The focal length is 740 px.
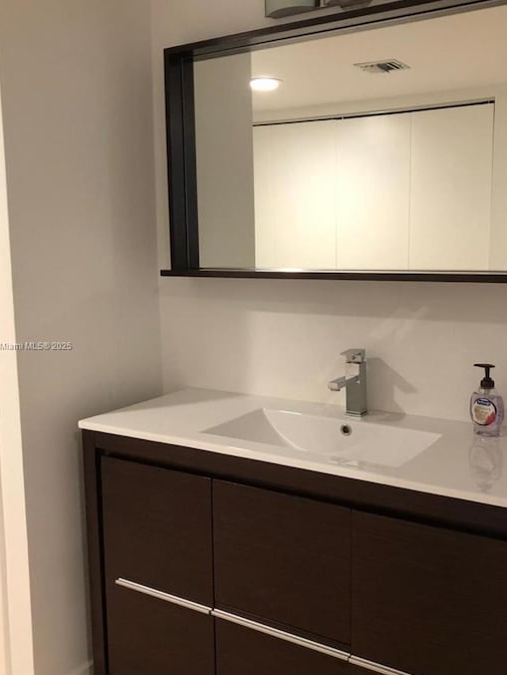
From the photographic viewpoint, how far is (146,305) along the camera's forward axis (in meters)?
2.41

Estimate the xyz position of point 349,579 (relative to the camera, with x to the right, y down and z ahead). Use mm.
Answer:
(210, 526, 1590)

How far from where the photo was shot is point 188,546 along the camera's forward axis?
1857mm

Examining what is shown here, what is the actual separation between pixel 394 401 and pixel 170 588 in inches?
30.8

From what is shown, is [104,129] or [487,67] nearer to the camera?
[487,67]

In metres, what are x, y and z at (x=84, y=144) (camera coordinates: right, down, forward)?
(-0.48, -0.55, 2.12)

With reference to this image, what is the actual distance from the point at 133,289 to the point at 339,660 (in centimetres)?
127

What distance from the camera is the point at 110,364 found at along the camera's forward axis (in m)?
2.27

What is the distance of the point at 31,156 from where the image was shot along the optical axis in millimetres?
1962

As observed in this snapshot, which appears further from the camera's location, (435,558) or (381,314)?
(381,314)

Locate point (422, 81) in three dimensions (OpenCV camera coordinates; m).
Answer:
(0.42, -0.64, 1.84)

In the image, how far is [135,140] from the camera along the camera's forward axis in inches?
90.6

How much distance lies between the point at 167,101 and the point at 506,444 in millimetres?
1367

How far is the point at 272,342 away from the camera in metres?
2.24

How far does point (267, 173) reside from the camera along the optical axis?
6.89 ft

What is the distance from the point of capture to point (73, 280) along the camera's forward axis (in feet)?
6.95

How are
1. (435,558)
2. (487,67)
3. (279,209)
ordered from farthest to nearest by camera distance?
(279,209), (487,67), (435,558)

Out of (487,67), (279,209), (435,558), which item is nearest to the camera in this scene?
(435,558)

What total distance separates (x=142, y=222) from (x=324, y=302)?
26.1 inches

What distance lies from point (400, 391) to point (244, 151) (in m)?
0.83

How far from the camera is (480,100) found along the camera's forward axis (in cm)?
176

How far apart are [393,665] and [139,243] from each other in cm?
144

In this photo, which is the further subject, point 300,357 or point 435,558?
point 300,357
